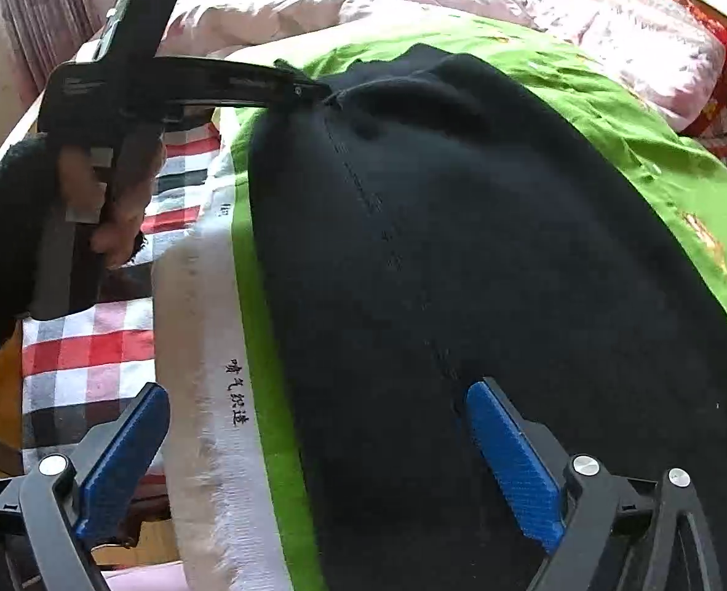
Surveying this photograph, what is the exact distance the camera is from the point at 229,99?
0.15 metres

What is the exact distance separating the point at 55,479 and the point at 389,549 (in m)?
0.09

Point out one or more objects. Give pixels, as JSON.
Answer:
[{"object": "green sheet", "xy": [683, 173]}]

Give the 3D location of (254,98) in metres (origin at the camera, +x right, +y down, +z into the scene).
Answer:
(-0.051, -0.098, 0.165)

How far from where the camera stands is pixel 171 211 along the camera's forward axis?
1.370 ft

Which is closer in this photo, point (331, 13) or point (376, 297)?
point (376, 297)

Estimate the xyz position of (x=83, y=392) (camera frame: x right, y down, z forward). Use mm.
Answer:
(-277, 102, 298)

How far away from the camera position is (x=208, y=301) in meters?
0.15

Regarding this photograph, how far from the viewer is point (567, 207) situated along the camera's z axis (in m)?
0.17

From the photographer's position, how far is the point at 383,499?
0.10m

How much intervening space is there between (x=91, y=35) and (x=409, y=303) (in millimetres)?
1953

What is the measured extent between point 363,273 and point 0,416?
1.361 ft

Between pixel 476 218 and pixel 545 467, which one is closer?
pixel 545 467

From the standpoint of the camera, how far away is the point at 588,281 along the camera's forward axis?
0.470 feet

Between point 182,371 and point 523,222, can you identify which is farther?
point 523,222

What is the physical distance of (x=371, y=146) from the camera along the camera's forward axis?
18.4cm

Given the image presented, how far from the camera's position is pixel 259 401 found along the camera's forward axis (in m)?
0.13

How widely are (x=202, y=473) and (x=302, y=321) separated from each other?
0.216ft
